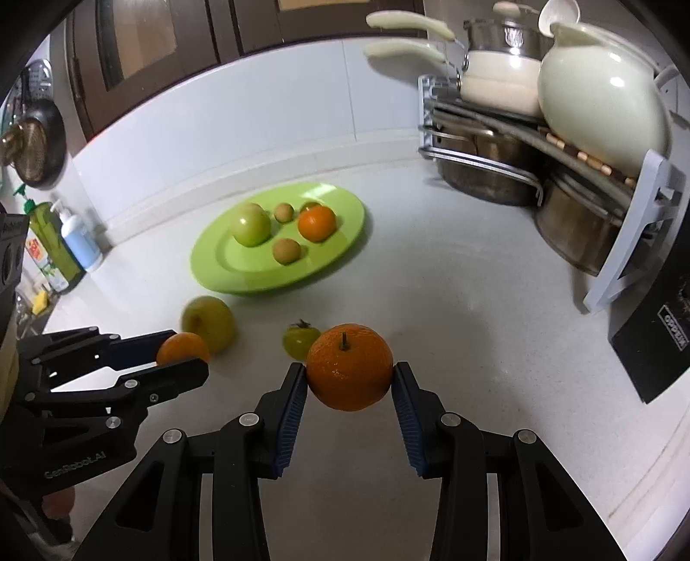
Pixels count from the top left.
A string stretched from the spot at pixel <338, 433> to the spot at pixel <534, 372> would measure fifteen centimetres.
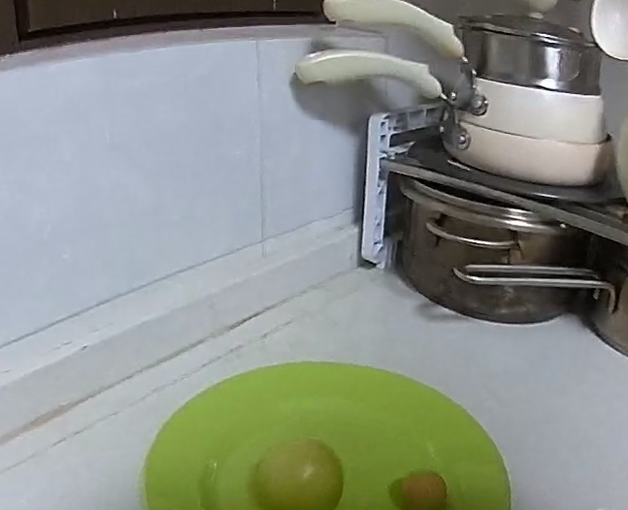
A string stretched from the spot at pixel <144, 273> to the spot at pixel <216, 73> would measure seventeen centimetres.
